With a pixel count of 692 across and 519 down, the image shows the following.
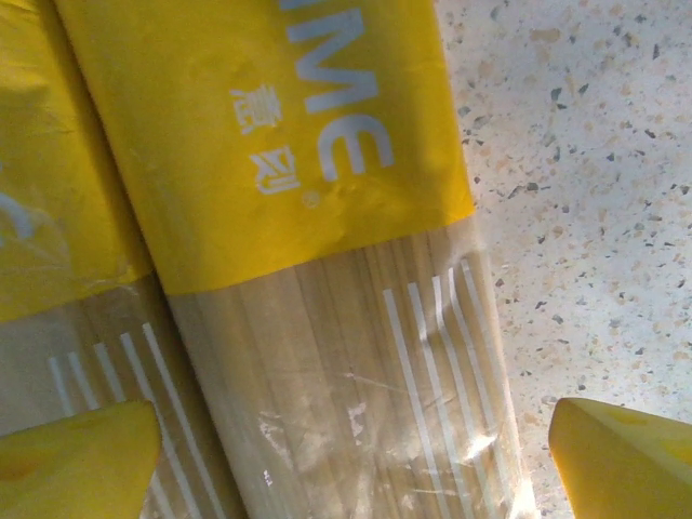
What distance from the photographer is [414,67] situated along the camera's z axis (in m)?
0.085

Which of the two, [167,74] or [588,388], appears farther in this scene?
[588,388]

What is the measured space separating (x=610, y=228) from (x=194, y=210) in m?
0.110

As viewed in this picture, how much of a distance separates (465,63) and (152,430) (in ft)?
0.380

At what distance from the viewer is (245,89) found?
3.31 inches

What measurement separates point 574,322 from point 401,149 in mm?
78

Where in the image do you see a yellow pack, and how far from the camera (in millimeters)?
[314,184], 89 millimeters

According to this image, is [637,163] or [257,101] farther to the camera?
[637,163]

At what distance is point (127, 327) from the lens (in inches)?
3.84

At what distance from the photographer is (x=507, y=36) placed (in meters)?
0.107

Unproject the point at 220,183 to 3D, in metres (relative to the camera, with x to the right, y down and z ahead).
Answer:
(-0.026, -0.017, 0.087)

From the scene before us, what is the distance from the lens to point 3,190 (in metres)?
0.086

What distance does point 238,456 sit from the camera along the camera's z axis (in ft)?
0.336

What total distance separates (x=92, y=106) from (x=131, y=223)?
0.087 ft

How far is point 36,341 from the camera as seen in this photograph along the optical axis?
0.092 metres

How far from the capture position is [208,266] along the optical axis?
9.0cm

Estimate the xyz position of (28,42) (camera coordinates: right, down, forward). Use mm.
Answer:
(-65, -45, 85)
